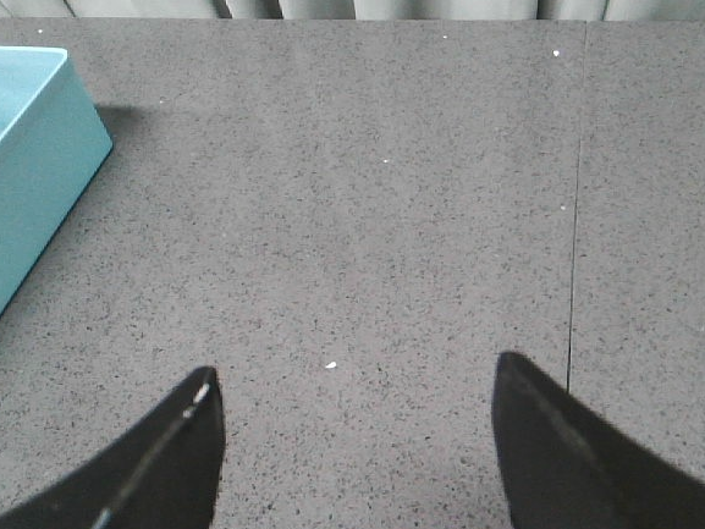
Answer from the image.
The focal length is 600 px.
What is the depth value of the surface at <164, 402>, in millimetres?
approx. 98 mm

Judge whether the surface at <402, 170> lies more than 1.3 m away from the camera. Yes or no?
no

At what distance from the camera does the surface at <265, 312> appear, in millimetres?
approx. 445 mm

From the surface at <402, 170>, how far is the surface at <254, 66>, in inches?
approx. 8.6 in

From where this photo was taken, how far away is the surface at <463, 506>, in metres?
approx. 0.351 m

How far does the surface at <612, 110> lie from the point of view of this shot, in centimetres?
approx. 50.4 cm

